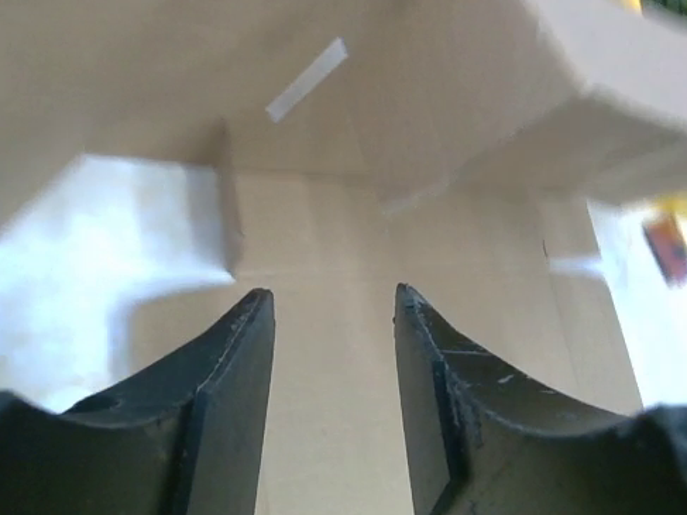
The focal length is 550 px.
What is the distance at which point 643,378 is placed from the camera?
44.7 centimetres

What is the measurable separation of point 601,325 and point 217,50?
0.370m

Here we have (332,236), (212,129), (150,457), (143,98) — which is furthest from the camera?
(332,236)

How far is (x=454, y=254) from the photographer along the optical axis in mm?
369

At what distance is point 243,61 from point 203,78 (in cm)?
1.8

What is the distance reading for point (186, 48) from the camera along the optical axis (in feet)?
0.608

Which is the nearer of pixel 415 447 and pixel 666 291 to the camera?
pixel 415 447

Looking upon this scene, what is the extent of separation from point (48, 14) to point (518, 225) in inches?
13.44

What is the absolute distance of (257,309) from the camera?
0.123 metres

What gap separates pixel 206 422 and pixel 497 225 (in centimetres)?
35.7

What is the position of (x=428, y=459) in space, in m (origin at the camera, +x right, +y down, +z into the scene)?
(0.014, 0.033, 0.091)

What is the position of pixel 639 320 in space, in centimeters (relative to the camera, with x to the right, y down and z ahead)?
(24.8, 5.3, 46.9)

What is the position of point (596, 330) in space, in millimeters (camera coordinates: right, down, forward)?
(194, 56, 431)

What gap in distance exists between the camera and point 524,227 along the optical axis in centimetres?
41.9

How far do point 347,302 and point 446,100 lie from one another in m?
0.163

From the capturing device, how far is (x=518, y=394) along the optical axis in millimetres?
79

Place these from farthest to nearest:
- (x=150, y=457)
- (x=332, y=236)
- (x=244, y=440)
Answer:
(x=332, y=236), (x=244, y=440), (x=150, y=457)

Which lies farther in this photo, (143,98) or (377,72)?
(143,98)

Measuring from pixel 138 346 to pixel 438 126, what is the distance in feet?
0.527

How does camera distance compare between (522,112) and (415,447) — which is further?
(522,112)

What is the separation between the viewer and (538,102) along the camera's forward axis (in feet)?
0.476

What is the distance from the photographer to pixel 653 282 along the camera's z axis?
0.501 metres

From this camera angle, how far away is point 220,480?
8.1cm
